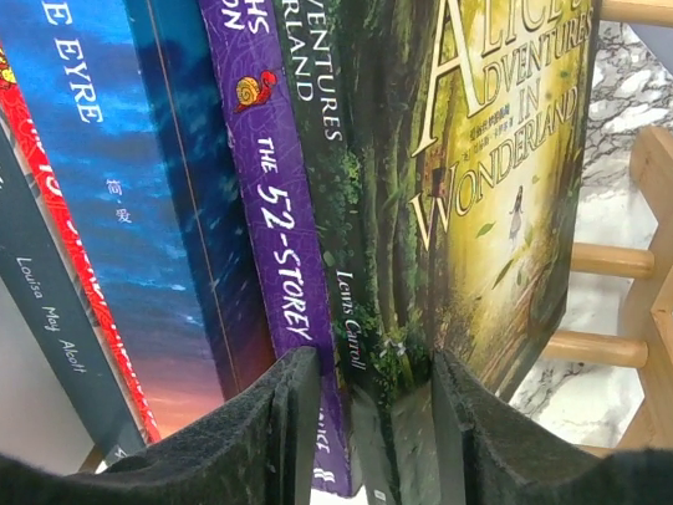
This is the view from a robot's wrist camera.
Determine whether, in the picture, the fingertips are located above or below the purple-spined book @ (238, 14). Below.
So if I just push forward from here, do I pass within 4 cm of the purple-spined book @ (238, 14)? No.
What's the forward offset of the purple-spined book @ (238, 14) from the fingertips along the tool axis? ~14 mm.
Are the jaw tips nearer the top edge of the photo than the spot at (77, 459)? Yes.
